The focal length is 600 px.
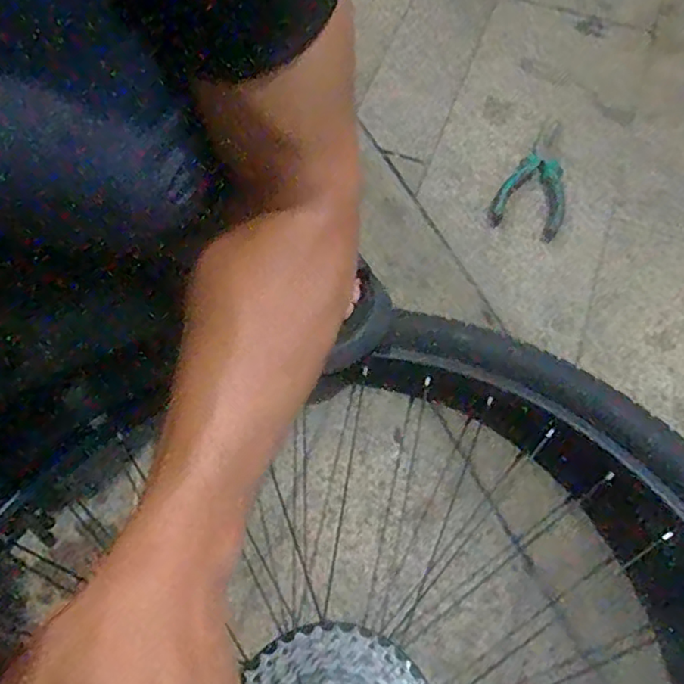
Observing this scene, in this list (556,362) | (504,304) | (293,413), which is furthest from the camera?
(504,304)

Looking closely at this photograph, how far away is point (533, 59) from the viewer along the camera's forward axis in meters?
0.715

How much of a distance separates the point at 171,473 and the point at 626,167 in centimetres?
60.0

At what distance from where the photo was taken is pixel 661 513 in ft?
1.456

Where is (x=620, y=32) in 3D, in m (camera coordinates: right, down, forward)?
(0.344, -0.382, 0.743)

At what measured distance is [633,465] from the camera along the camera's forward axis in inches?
18.10

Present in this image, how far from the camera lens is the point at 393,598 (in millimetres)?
479

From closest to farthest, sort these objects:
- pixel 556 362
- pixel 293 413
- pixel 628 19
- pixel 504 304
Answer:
pixel 293 413
pixel 556 362
pixel 504 304
pixel 628 19

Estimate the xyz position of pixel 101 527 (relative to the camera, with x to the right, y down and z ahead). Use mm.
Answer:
(-197, 152, 494)

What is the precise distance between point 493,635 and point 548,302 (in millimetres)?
304

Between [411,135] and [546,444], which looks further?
[411,135]

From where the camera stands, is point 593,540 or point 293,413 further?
point 593,540

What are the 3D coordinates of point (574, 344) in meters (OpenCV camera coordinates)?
(0.220, 0.003, 0.570)

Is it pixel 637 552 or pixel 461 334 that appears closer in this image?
pixel 637 552

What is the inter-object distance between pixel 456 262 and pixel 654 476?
0.264 m

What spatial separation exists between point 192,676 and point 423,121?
0.607 meters

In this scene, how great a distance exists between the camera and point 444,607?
0.478m

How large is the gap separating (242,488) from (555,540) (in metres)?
0.321

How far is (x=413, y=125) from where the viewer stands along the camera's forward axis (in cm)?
67.7

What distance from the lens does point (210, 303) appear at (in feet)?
1.004

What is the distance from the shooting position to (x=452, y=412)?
536mm

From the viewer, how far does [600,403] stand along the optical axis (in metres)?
0.489

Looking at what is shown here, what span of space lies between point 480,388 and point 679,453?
0.514 feet
